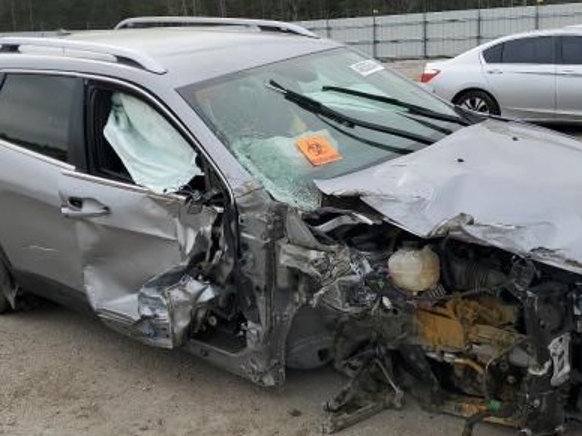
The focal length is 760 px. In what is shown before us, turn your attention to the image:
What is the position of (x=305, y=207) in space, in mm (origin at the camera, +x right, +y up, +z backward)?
(62, 46, -3301)

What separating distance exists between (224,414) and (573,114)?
784 cm

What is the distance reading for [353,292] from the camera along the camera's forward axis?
10.2 feet

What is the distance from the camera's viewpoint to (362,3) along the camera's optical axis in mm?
65809

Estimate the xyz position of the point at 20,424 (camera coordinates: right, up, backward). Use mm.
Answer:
(-1281, -978, -3678)

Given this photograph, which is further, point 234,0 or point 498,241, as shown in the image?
point 234,0

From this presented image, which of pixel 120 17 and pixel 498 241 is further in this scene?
pixel 120 17

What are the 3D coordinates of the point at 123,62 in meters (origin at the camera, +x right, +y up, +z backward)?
(-0.86, 0.80, -3.90)

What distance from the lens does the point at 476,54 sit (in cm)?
1075

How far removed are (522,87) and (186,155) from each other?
24.9 ft

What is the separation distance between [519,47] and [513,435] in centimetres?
810

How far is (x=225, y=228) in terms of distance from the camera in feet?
10.9

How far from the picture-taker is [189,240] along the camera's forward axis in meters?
3.47

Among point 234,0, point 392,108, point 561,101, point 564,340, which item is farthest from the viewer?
point 234,0

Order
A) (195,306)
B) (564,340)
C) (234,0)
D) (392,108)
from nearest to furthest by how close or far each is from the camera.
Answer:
(564,340) → (195,306) → (392,108) → (234,0)

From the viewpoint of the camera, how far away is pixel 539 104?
33.1ft

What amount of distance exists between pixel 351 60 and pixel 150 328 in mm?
2092

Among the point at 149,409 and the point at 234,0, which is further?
the point at 234,0

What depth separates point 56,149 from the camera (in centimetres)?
412

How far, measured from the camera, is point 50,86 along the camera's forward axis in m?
4.27

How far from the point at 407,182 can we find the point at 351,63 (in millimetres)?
1582

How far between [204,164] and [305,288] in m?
0.77

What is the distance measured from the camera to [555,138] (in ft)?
13.5
